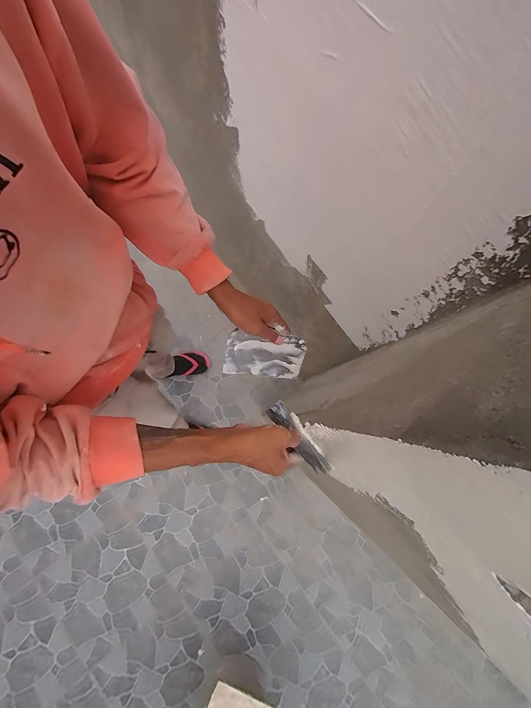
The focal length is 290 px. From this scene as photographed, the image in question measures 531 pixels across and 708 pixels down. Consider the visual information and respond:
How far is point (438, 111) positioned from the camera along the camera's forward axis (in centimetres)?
28.3

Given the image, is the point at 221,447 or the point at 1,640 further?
the point at 1,640

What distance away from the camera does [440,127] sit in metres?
0.29

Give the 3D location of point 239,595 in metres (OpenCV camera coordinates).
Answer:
(-0.102, 0.953, 1.165)

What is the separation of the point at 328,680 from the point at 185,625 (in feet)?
1.92

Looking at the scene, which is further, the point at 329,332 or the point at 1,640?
the point at 1,640

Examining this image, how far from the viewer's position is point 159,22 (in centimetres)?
54.6

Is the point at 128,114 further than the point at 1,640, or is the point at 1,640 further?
the point at 1,640

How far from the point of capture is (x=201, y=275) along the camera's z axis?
43.4cm

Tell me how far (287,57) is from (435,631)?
1.82 meters

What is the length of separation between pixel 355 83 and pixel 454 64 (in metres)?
0.12

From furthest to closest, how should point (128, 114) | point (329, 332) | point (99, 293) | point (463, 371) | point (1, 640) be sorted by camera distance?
1. point (1, 640)
2. point (329, 332)
3. point (99, 293)
4. point (128, 114)
5. point (463, 371)

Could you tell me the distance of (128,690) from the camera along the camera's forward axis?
109.2 cm

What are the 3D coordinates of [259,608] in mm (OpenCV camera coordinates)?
(-23, 1016, 1175)

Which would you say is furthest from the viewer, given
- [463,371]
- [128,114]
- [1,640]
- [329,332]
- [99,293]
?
[1,640]

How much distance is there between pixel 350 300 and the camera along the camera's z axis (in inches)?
24.10

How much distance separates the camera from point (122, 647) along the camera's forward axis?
3.662ft

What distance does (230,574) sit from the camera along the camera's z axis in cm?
117.8

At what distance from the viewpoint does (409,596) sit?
120.2cm

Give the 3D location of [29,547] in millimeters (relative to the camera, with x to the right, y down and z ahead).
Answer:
(-927, 759, 1157)

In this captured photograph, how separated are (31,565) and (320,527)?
3.761 feet

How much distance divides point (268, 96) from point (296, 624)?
1619 millimetres

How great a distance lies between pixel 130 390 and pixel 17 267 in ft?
1.07
